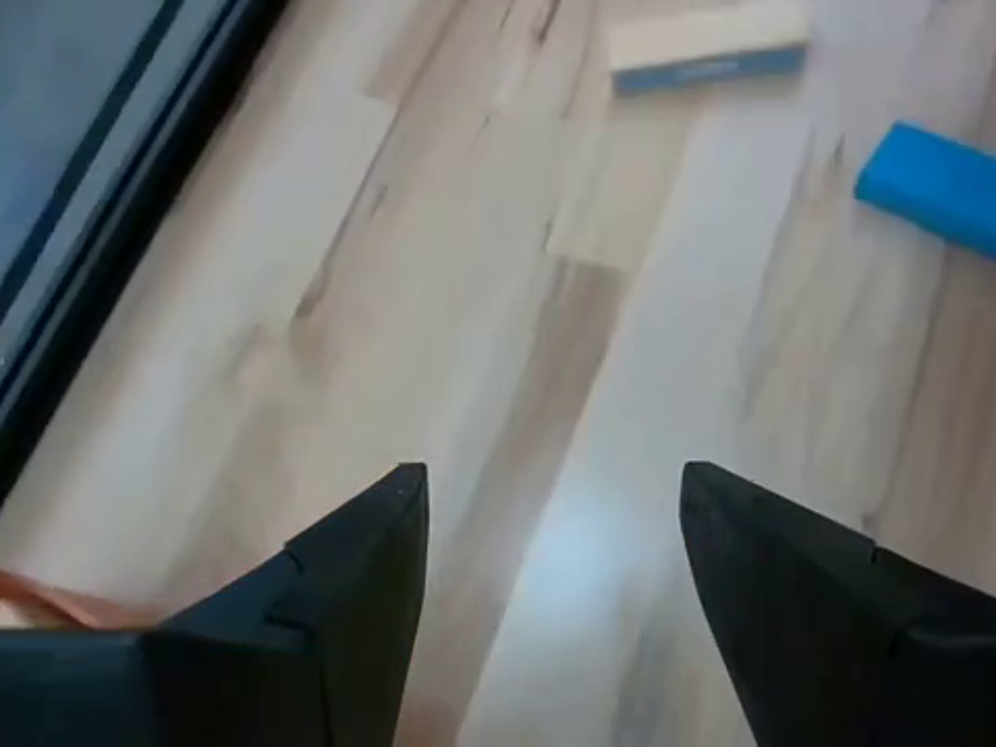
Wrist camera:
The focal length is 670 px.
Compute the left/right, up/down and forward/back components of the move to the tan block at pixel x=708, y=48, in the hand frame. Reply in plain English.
The fingertips need to go 75 mm to the right, 88 mm up and 196 mm forward.

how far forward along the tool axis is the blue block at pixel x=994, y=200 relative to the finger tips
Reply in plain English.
123 mm from the fingertips.

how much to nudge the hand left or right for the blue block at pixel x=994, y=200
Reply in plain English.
150 mm to the right, roughly.

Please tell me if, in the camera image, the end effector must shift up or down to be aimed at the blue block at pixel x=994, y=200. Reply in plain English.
Needs to go up.

